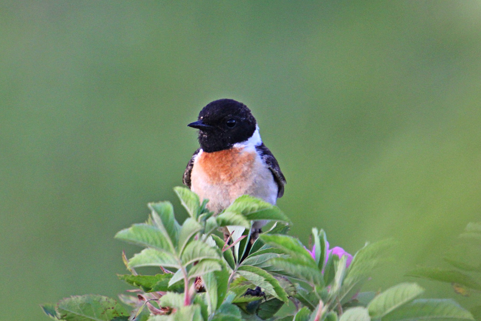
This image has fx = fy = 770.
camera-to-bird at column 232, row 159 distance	15 in.
